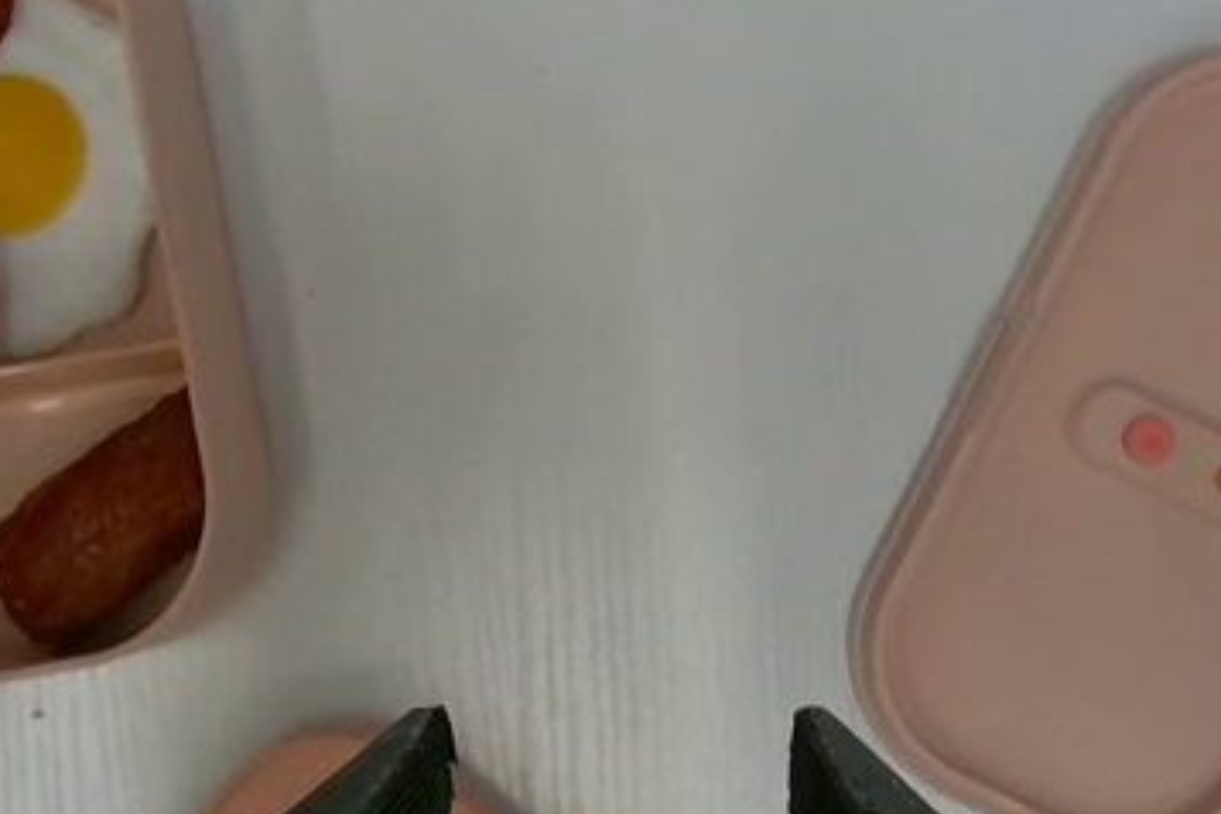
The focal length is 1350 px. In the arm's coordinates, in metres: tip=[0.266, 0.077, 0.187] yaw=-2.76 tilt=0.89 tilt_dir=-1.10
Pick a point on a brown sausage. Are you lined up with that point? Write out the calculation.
Brown sausage: at (114, 514)
Going straight down, the gripper lands at: (704, 636)
Gap right in the image ≈ -0.138 m
Gap up in the image ≈ 0.029 m
Image right, in the arm's axes = (cos(yaw), sin(yaw)) = (cos(-2.76), sin(-2.76)) = (-0.928, -0.372)
Image up, in the arm's axes = (-sin(yaw), cos(yaw)) = (0.372, -0.928)
Move = gap right * image right + gap up * image up = -0.138 * (-0.928, -0.372) + 0.029 * (0.372, -0.928) = (0.139, 0.024) m
Target = tip + move = (0.266, 0.077) + (0.139, 0.024) = (0.405, 0.101) m
Distance to move = sqrt(0.139^2 + 0.024^2) = 0.141 m
Lined up (within 0.02 m)? 0.141 >= 0.02, so no
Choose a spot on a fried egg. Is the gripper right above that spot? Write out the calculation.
Fried egg: at (32, 155)
Going straight down, the gripper lands at: (704, 636)
Gap right in the image ≈ -0.164 m
Gap up in the image ≈ 0.117 m
Image right, in the arm's axes = (cos(yaw), sin(yaw)) = (cos(-2.76), sin(-2.76)) = (-0.928, -0.372)
Image up, in the arm's axes = (-sin(yaw), cos(yaw)) = (0.372, -0.928)
Move = gap right * image right + gap up * image up = -0.164 * (-0.928, -0.372) + 0.117 * (0.372, -0.928) = (0.196, -0.048) m
Target = tip + move = (0.266, 0.077) + (0.196, -0.048) = (0.462, 0.029) m
Distance to move = sqrt(0.196^2 + (-0.048)^2) = 0.202 m
Lined up (within 0.02 m)? 0.202 >= 0.02, so no
